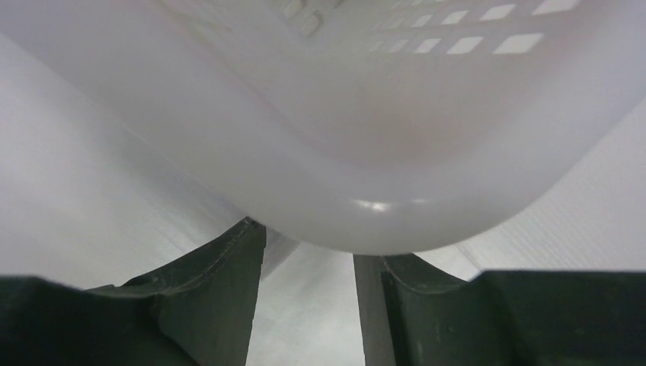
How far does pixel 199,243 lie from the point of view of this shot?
15 centimetres

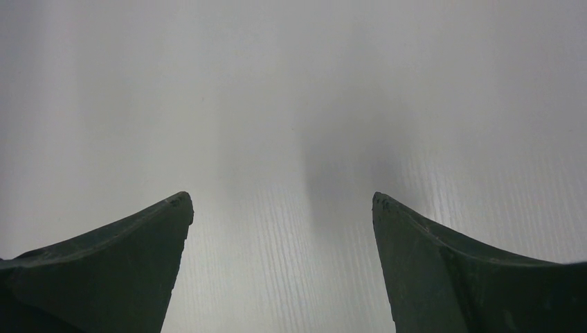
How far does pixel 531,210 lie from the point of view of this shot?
19 centimetres

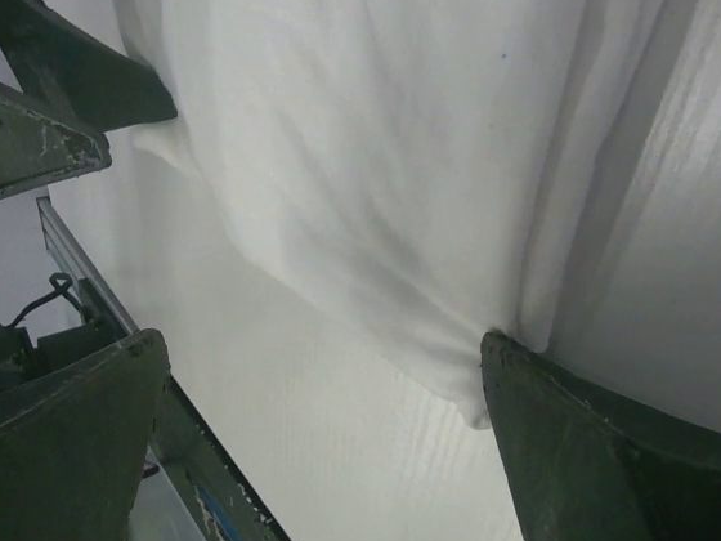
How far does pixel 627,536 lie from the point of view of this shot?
8 centimetres

